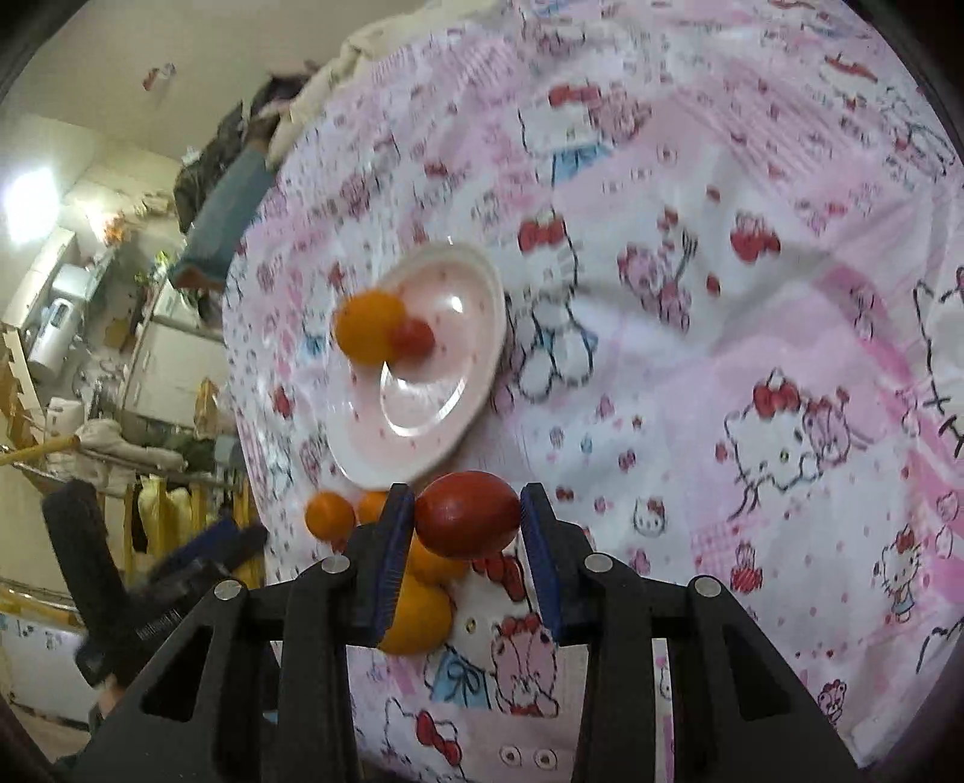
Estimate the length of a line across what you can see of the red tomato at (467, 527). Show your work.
Actual span ≈ 3.0 cm
Endpoints: (467, 470), (467, 560)
Span in the image = 560 − 470 = 90 px
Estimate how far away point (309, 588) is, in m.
0.07
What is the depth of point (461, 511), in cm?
10.9
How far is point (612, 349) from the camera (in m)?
0.18
